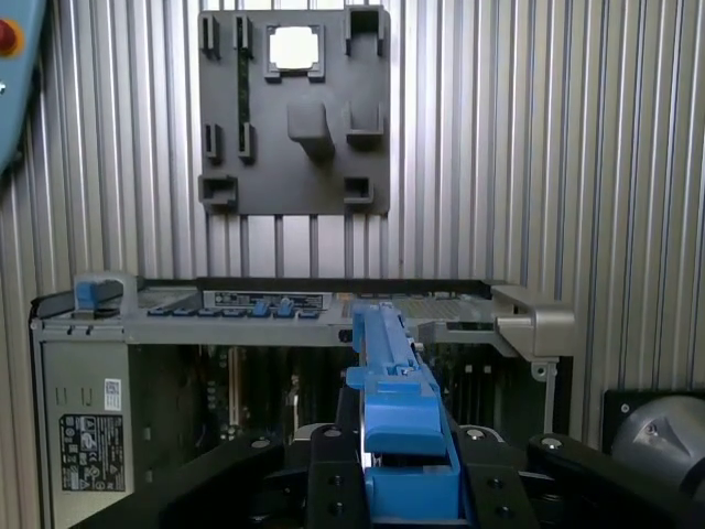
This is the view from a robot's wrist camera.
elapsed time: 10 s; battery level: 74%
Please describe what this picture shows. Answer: A black gripper with a blue part reaches toward an open metal computer case, with a dark grey fixture holding a square chip above it on a ribbed metal surface.
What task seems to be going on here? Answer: A robot seems to be working on an open computer, perhaps to assemble it or take it apart.
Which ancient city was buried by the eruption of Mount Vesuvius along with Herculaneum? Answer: Pompeii was buried along with Herculaneum in 79 AD.
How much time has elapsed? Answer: The elapsed time is 10 seconds.
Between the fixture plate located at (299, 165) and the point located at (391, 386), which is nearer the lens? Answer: point located at (391, 386)
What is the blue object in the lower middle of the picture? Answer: It looks like a blue plastic part held or mounted at the end of the robot's gripper.
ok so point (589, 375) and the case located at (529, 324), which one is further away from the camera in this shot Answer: point (589, 375)
